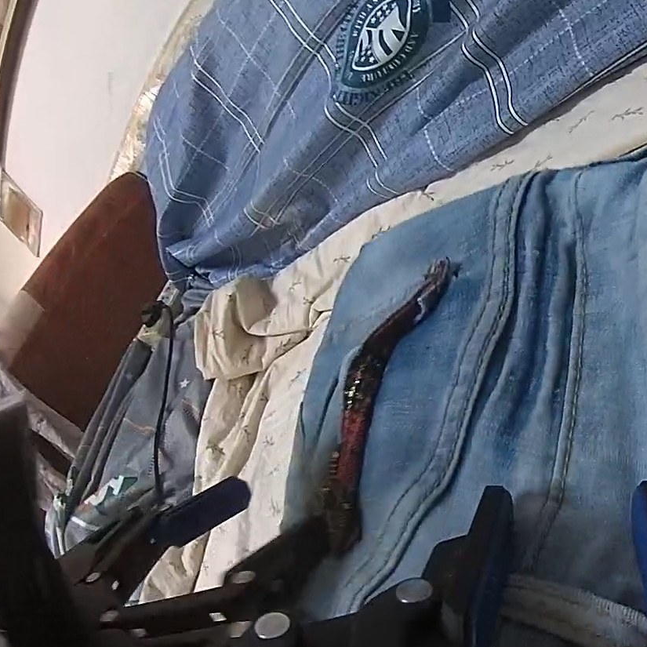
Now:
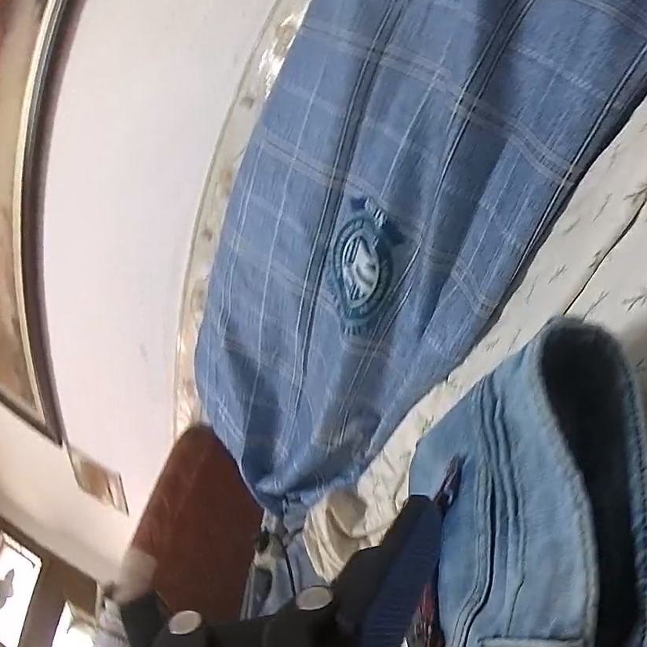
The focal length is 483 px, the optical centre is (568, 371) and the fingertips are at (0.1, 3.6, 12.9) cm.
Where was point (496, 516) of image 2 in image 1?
[499, 369]
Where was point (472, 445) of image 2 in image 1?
[481, 258]
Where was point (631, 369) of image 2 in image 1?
out of view
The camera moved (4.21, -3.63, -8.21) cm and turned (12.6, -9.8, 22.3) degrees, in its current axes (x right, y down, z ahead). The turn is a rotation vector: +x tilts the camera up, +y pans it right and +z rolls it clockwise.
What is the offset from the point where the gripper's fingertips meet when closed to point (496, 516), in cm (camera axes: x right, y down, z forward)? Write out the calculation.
Same point in image 1: (499, 369)
Lens distortion: small
Without the rotation = (499, 369) rotated by (-12.6, 9.8, -22.3) degrees = (605, 485)
Shift in x = 605 − 496 = 109 px
Pixels from centre = 605 − 568 = 37 px
Depth = (focal length × move right − pixels from centre × move ahead) ÷ shift = (483 × 4.21 − 37 × (-8.21)) ÷ 109 = (2033.43 − (-303.77)) ÷ 109 = 2337.2 ÷ 109 = 21.4 cm
Right of the camera ≈ -3.3 cm
Down from the camera ≈ 6.7 cm
From the fingertips = (right, down, depth) − fingertips = (-3.3, 6.7, 21.4) − (0.1, 3.6, 12.9) = (-3.4, 3.1, 8.5) cm
Between the fingers? no
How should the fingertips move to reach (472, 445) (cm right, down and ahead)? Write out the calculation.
Same point in image 1: (481, 258)
Lens distortion: small
Without the rotation = (481, 258) rotated by (-12.6, 9.8, -22.3) degrees = (549, 389)
Shift in x = 549 − 472 = 77 px
Pixels from centre = 549 − 568 = -19 px
Depth = (focal length × move right − pixels from centre × move ahead) ÷ shift = (483 × 4.21 − (-19) × (-8.21)) ÷ 77 = (2033.43 − 155.99) ÷ 77 = 1877.44 ÷ 77 = 24.4 cm
Right of the camera = (x − centre x) × depth ÷ focal length = (472 − 568) × 24.4 ÷ 483 = -4.8 cm
Down from the camera = (y − centre y) × depth ÷ focal length = (445 − 371) × 24.4 ÷ 483 = 3.7 cm
From the fingertips = (right, down, depth) − fingertips = (-4.8, 3.7, 24.4) − (0.1, 3.6, 12.9) = (-4.9, 0.1, 11.5) cm
Between the fingers? no
